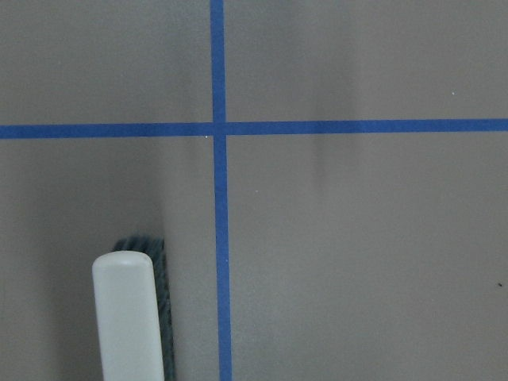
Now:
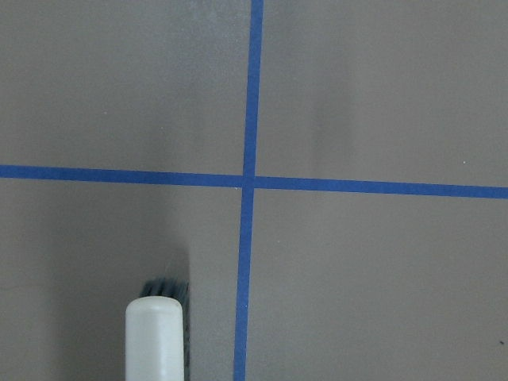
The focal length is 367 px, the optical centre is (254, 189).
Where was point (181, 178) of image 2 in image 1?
[147, 129]
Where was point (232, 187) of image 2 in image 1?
[202, 136]
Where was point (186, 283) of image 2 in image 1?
[161, 240]
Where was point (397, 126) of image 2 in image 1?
[378, 58]
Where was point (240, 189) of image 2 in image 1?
[210, 137]
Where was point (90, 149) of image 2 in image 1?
[47, 104]
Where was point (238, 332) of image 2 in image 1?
[220, 288]
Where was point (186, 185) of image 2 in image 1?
[153, 136]
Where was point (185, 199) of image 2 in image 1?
[153, 152]
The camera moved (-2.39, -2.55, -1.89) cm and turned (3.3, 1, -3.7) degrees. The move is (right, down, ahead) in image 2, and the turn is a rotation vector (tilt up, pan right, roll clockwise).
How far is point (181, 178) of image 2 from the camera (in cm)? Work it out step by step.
Match in image 1: (147, 129)
Lens distortion: small
With the camera's turn undone = (147, 129) rotated by (-3.3, -1, 3.7) degrees = (144, 143)
Shift in x = 144 - 181 = -37 px
Pixels from centre = 144 - 254 = -110 px
Depth = (focal length × move right - pixels from centre × move ahead) / shift = (367 × (-2.39) - (-110) × (-1.89)) / (-37) = (-877.13 - 207.9) / (-37) = -1085.03 / (-37) = 29.3 cm
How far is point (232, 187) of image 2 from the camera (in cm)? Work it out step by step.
Match in image 1: (202, 136)
Lens distortion: small
With the camera's turn undone = (202, 136) rotated by (-3.3, -1, 3.7) degrees = (199, 154)
Shift in x = 199 - 232 = -33 px
Pixels from centre = 199 - 254 = -55 px
Depth = (focal length × move right - pixels from centre × move ahead) / shift = (367 × (-2.39) - (-55) × (-1.89)) / (-33) = (-877.13 - 103.95) / (-33) = -981.08 / (-33) = 29.7 cm
